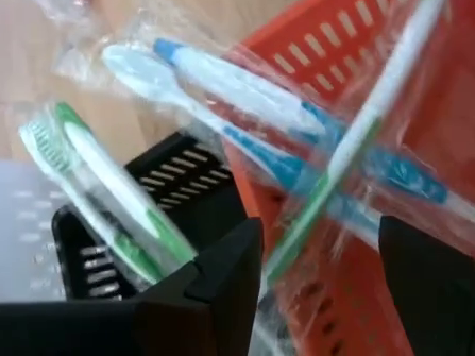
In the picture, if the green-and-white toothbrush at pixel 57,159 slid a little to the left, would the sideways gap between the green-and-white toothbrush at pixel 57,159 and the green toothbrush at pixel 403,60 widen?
yes
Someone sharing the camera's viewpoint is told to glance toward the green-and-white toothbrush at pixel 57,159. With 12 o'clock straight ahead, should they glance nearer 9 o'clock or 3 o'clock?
9 o'clock
